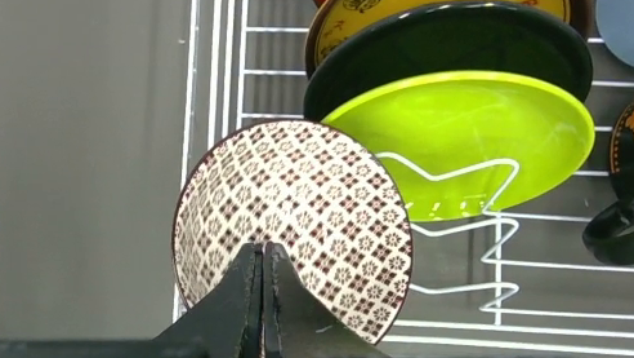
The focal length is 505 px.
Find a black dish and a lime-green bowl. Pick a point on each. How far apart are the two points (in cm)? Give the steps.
Black dish: pixel (448, 42), depth: about 23.7 cm
Lime-green bowl: pixel (461, 132), depth: about 25.2 cm
Difference in the image plane: about 4.3 cm
Depth difference = 25.2 - 23.7 = 1.5 cm
Total distance = sqrt(difference in the image plane^2 + depth difference^2) = sqrt(4.3^2 + 1.5^2) = 4.6 cm
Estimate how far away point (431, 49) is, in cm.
24.0
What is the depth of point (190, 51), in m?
0.36
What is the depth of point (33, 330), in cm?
36.1
